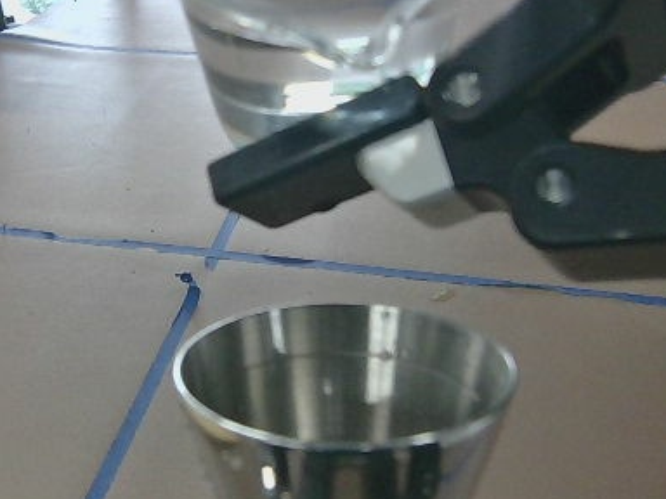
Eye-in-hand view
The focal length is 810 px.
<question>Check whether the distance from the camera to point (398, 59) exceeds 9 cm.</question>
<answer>yes</answer>
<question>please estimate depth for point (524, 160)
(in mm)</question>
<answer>around 142 mm</answer>
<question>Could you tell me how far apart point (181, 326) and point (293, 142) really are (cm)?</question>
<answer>around 37.9 cm</answer>
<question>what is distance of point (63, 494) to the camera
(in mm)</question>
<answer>around 422 mm</answer>
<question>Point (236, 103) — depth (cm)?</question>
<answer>around 18.4 cm</answer>
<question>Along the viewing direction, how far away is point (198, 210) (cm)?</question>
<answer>around 65.9 cm</answer>
